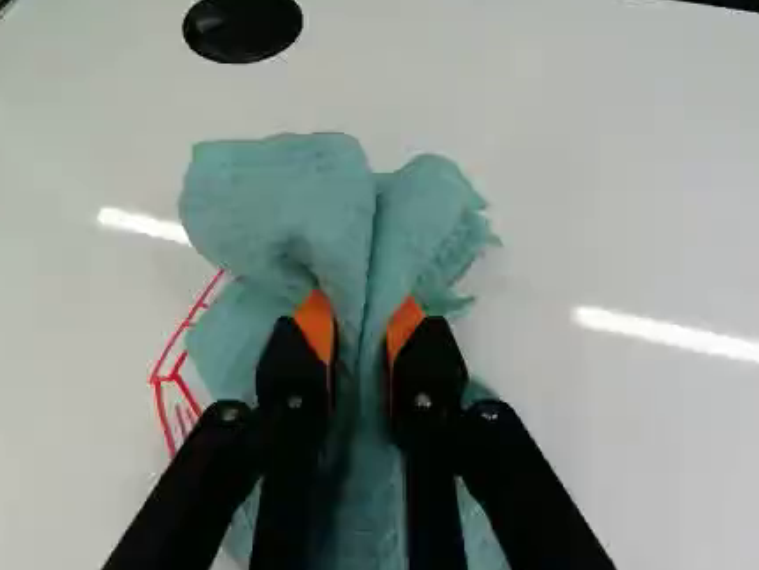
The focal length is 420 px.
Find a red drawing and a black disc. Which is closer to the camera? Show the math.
Red drawing: at (177, 408), depth ≈ 17.7 cm
Black disc: at (244, 23), depth ≈ 30.4 cm
Comparison: 17.7 < 30.4
Answer: red drawing
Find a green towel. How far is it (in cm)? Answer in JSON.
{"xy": [292, 210], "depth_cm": 15.3}
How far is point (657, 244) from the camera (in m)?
0.23
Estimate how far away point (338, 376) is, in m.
0.14
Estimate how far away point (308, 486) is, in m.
0.10
